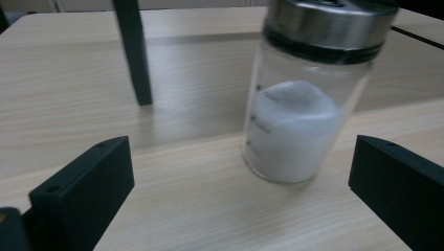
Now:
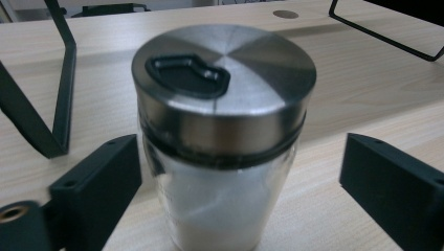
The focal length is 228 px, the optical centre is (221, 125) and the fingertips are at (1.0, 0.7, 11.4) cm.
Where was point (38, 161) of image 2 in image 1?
[131, 107]
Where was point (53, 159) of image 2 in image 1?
[142, 106]
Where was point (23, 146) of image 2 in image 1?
[121, 96]
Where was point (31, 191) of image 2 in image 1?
[129, 126]
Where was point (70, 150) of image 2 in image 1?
[154, 101]
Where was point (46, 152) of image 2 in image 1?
[139, 98]
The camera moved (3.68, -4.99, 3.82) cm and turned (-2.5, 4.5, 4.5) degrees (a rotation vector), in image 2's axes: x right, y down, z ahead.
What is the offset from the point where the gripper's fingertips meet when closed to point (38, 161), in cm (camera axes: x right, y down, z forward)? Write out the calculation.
Match in image 1: (131, 107)
Lens distortion: small
Without the rotation = (131, 107) rotated by (2.5, -4.5, -4.5) degrees = (108, 104)
Disparity in x = 108 − 38 = 70 px
Pixels from centre = 108 − 221 = -113 px
Depth = (focal length × move right − pixels from centre × move ahead) ÷ disparity = (228 × 3.68 − (-113) × 3.82) ÷ 70 = (839.04 − (-431.66)) ÷ 70 = 1270.7 ÷ 70 = 18.2 cm
Right of the camera ≈ -14.8 cm
Down from the camera ≈ 2.9 cm
From the fingertips = (right, down, depth) − fingertips = (-14.8, 2.9, 18.2) − (1.0, 0.7, 11.4) = (-15.8, 2.2, 6.8) cm
Between the fingers? no
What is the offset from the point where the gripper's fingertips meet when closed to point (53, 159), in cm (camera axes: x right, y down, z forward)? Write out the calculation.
Match in image 1: (142, 106)
Lens distortion: small
Without the rotation = (142, 106) rotated by (2.5, -4.5, -4.5) degrees = (119, 102)
Disparity in x = 119 − 53 = 66 px
Pixels from centre = 119 − 221 = -102 px
Depth = (focal length × move right − pixels from centre × move ahead) ÷ disparity = (228 × 3.68 − (-102) × 3.82) ÷ 66 = (839.04 − (-389.64)) ÷ 66 = 1228.68 ÷ 66 = 18.6 cm
Right of the camera = (x − centre x) × depth ÷ focal length = (53 − 221) × 18.6 ÷ 228 = -13.7 cm
Down from the camera = (y − centre y) × depth ÷ focal length = (159 − 125) × 18.6 ÷ 228 = 2.8 cm
From the fingertips = (right, down, depth) − fingertips = (-13.7, 2.8, 18.6) − (1.0, 0.7, 11.4) = (-14.7, 2.1, 7.2) cm
Between the fingers? no
